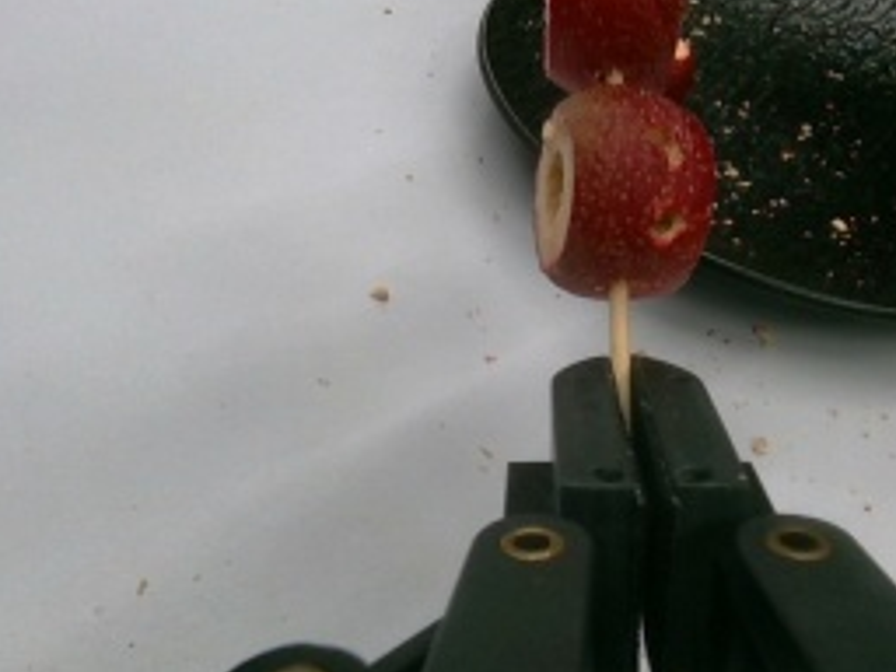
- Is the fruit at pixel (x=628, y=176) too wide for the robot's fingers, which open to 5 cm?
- No
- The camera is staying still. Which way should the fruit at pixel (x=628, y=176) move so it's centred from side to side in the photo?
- Left
